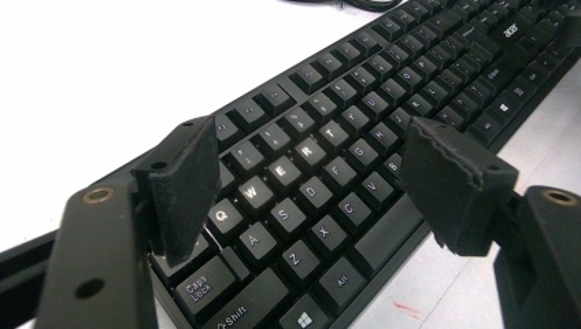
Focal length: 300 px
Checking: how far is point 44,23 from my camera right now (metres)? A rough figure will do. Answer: 0.21 m
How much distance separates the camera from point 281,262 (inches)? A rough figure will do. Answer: 5 in
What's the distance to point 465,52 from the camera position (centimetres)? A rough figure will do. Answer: 22 cm
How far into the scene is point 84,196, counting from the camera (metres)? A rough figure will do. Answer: 0.07 m
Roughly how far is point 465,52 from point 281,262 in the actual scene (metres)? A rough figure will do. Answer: 0.21 m
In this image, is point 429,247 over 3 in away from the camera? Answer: yes
